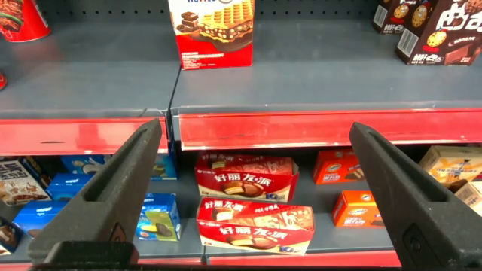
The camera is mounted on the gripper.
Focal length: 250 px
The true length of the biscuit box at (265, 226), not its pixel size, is 9 inches.
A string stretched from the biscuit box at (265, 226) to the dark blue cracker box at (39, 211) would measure 16 inches.
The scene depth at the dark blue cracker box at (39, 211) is 18 inches.
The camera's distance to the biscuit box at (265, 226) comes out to 18 inches.
